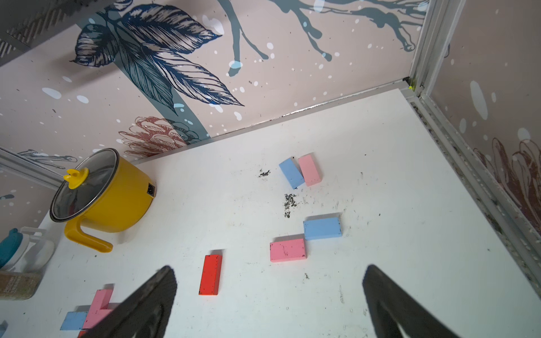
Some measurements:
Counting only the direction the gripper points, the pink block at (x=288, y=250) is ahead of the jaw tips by 0.17 m.
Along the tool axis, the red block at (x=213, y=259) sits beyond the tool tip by 0.18 m.
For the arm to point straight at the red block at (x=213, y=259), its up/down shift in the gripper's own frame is 0.21 m down.
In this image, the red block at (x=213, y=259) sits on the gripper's left.
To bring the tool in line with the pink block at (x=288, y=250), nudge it right.
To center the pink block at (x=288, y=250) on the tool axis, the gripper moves 0.03 m right and 0.17 m down.
